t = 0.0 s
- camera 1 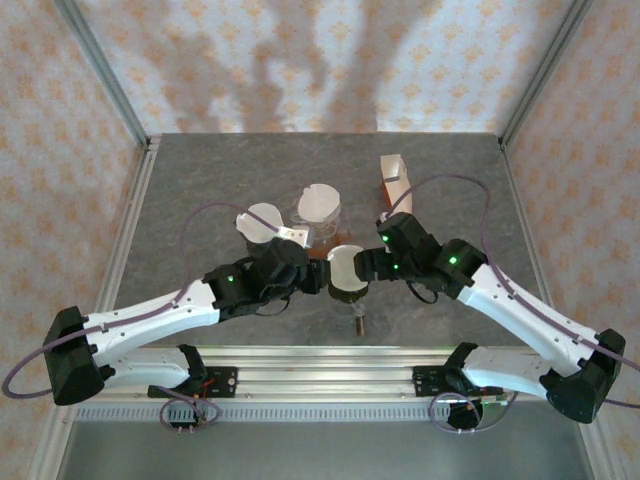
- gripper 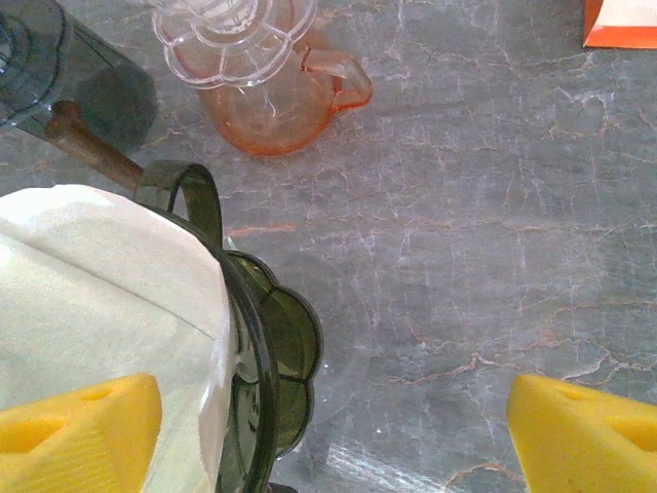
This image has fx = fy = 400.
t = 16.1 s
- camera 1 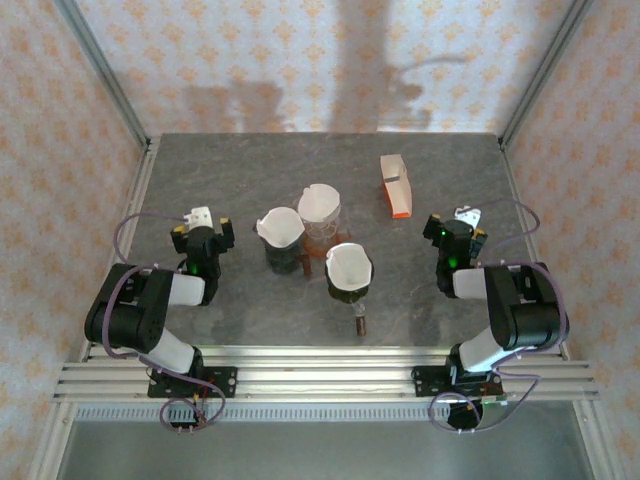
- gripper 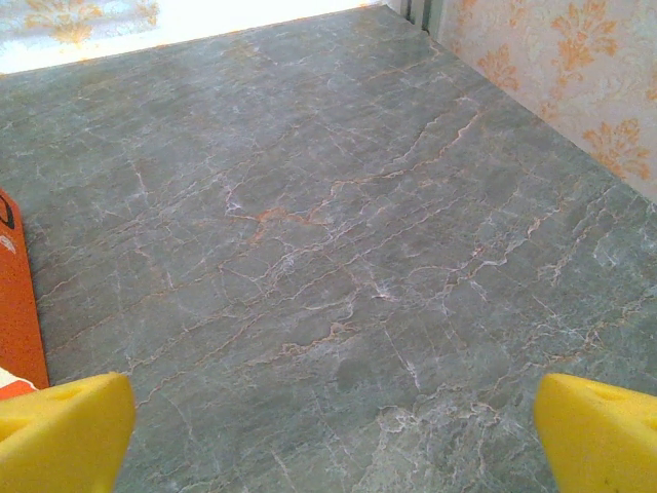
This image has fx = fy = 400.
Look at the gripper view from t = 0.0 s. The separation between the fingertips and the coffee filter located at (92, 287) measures 8.2 centimetres.
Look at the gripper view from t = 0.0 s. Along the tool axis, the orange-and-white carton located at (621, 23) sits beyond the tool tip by 22.4 centimetres.
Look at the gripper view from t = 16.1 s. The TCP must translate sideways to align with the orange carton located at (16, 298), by 14.1 centimetres left.
